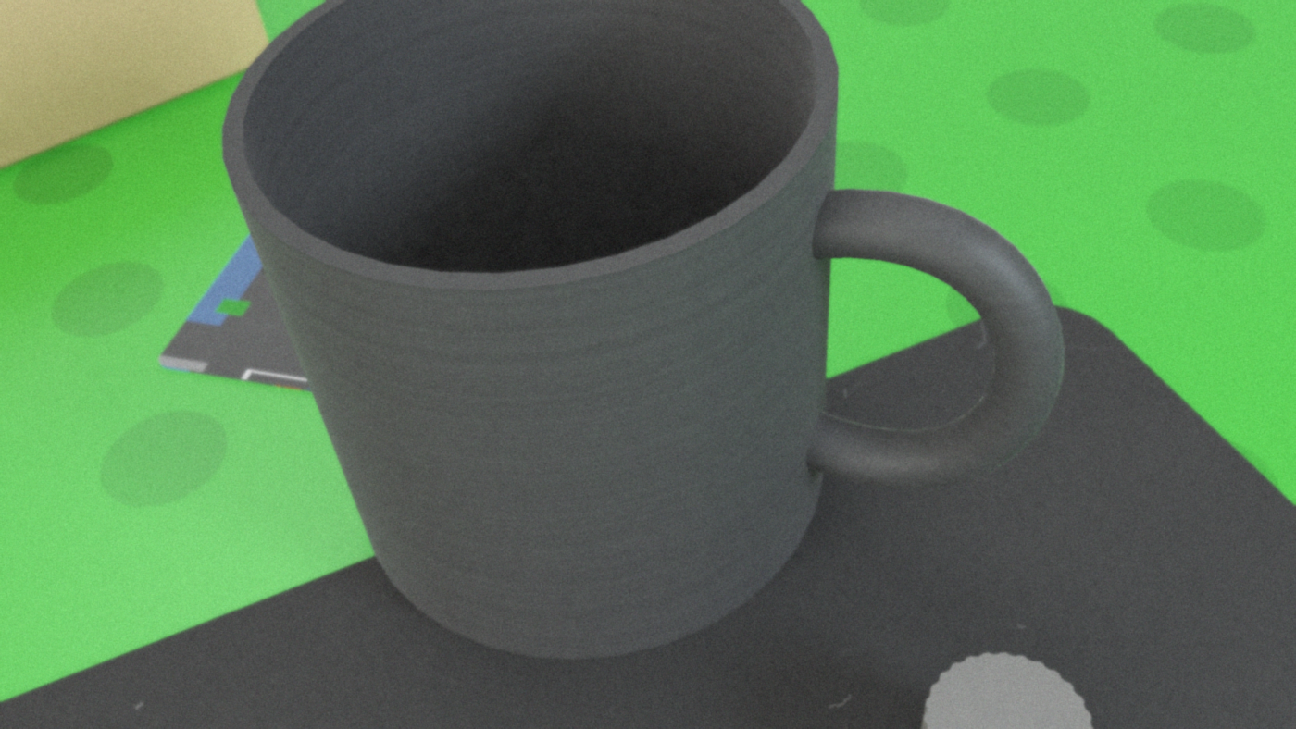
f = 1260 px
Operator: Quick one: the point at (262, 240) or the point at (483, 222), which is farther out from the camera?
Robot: The point at (483, 222)
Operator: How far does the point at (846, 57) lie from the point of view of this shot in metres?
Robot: 0.34 metres
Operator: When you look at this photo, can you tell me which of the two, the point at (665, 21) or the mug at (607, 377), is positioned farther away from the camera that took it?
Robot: The point at (665, 21)
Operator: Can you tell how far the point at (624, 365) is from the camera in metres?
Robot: 0.17 metres
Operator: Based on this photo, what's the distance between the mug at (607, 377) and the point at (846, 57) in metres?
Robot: 0.20 metres
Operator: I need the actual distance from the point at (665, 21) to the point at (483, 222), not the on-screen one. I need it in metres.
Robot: 0.06 metres
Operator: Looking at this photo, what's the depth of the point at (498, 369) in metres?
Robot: 0.16 metres
